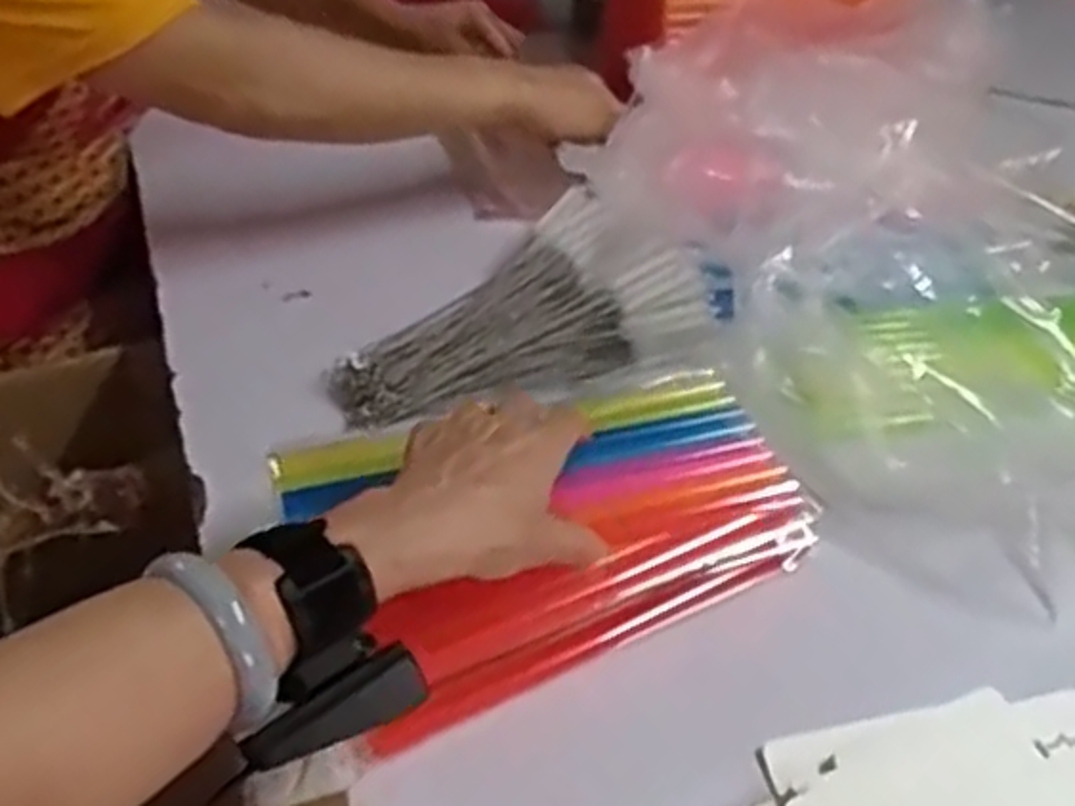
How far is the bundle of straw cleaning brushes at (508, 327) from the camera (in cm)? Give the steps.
Endpoints: (349, 429), (629, 218)
True size: about 24.5 cm
Apparent size = sqrt((629 - 349)^2 + (429 - 218)^2) = 351 px
Focal length: about 1110 px
Depth = focal length * true size / apparent size = 1110 * 24.5 / 351 = 77.5 cm
